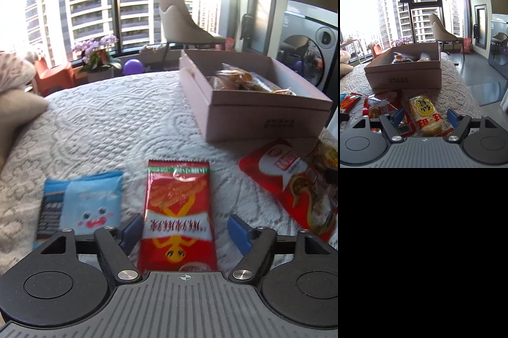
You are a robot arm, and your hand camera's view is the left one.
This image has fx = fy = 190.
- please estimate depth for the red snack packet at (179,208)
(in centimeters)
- I'd say 15.3 centimeters.
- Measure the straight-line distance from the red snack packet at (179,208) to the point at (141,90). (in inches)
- My estimate is 10.0 inches.
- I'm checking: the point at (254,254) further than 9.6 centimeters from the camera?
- no
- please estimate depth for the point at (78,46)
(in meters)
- 1.366 meters from the camera.
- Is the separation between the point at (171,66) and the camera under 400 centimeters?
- yes
